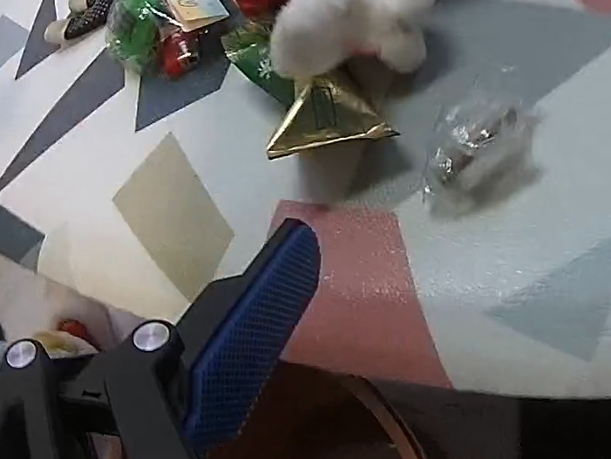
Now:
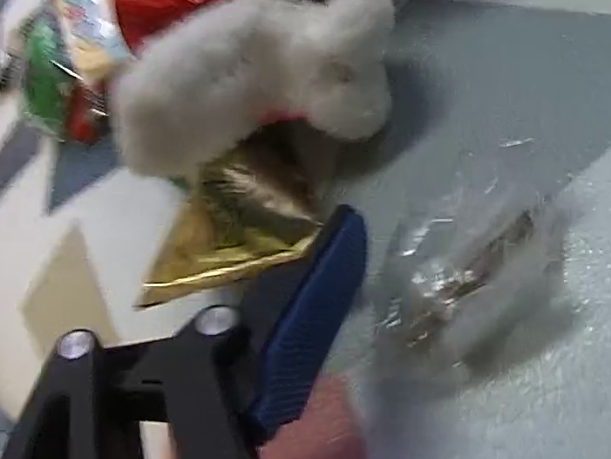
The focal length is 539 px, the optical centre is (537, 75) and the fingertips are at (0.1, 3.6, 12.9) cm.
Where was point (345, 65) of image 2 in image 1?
[406, 24]
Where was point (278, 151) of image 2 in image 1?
[350, 78]
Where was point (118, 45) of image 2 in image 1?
[212, 5]
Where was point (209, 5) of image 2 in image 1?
out of view
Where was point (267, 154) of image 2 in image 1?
[345, 78]
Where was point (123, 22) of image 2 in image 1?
out of view
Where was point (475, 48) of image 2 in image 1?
[479, 22]
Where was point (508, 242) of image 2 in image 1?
[503, 123]
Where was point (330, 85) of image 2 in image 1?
[396, 35]
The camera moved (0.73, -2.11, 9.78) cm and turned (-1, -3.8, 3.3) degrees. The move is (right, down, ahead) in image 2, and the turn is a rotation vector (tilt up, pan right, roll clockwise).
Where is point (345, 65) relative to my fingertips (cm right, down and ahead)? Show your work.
Match in image 1: (406, 24)
Lens distortion: small
Without the rotation = (406, 24) rotated by (1, 3.8, -3.3) degrees = (440, 22)
Shift in x = 440 - 345 = 95 px
Pixels from centre = 440 - 537 = -97 px
Depth = (focal length · move right - pixels from centre · move ahead) / shift = (539 · 0.73 - (-97) · 9.78) / 95 = (393.47 - (-948.66)) / 95 = 1342.13 / 95 = 14.1 cm
Right of the camera ≈ -5.3 cm
Down from the camera ≈ -0.3 cm
From the fingertips = (right, down, depth) - fingertips = (-5.3, -0.3, 14.1) - (0.1, 3.6, 12.9) = (-5.4, -3.9, 1.2) cm
Between the fingers? no
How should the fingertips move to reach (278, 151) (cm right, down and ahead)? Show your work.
Match in image 1: (350, 78)
Lens distortion: too large to triangulate
Estimated depth ≈ 14.9 cm
Right of the camera ≈ -7.9 cm
Down from the camera ≈ 2.3 cm
From the fingertips = (right, down, depth) - fingertips = (-7.9, 2.3, 14.9) - (0.1, 3.6, 12.9) = (-8.0, -1.3, 2.0) cm
Between the fingers? no
